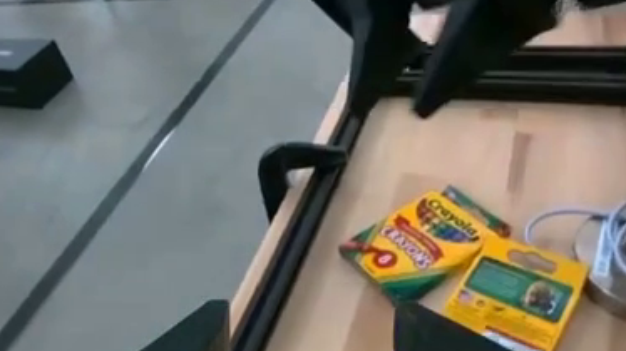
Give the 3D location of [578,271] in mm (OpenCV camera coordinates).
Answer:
(177, 66, 375)

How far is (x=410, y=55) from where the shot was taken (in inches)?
13.82

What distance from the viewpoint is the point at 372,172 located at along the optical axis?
502mm

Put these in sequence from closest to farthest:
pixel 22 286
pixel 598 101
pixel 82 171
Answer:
pixel 598 101 < pixel 22 286 < pixel 82 171

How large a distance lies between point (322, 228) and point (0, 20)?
369.7 centimetres

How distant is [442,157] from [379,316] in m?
0.180

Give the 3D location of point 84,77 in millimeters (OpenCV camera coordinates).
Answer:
(-1126, -480, 2623)

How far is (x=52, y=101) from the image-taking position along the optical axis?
8.207 ft

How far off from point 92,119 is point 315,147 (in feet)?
6.832

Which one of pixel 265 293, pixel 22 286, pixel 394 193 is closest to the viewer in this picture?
pixel 265 293

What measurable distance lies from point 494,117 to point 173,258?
1274mm

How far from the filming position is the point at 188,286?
1522 millimetres

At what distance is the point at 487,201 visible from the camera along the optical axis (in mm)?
456

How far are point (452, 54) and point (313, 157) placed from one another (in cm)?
22.2

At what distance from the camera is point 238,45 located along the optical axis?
2.602 m

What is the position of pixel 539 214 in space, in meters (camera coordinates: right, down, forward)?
(0.172, 0.031, 0.429)

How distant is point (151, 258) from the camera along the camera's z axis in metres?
1.632

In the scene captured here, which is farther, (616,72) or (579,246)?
(616,72)

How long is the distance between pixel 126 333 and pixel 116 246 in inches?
14.30

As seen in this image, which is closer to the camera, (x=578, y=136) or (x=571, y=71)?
(x=578, y=136)

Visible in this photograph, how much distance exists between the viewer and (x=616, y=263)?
1.192 feet

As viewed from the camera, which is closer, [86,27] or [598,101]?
[598,101]

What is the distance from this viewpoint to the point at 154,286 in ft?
5.055
